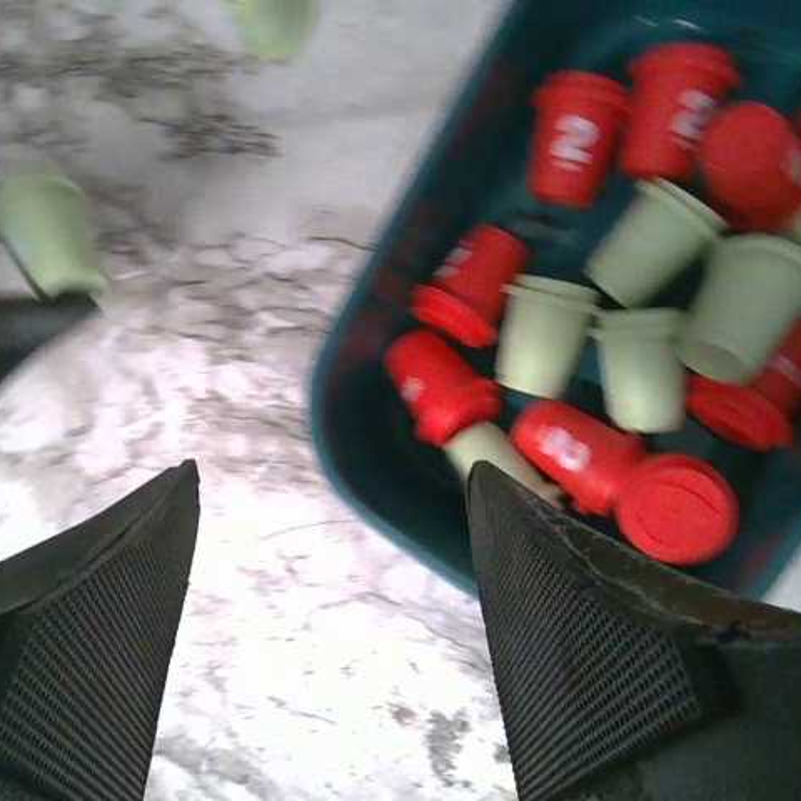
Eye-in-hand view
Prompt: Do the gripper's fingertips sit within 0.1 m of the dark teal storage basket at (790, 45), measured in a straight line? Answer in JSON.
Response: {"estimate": false}

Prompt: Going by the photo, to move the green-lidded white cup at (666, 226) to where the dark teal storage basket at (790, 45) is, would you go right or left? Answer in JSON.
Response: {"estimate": "right"}

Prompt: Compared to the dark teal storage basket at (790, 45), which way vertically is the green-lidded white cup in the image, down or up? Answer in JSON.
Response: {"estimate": "down"}

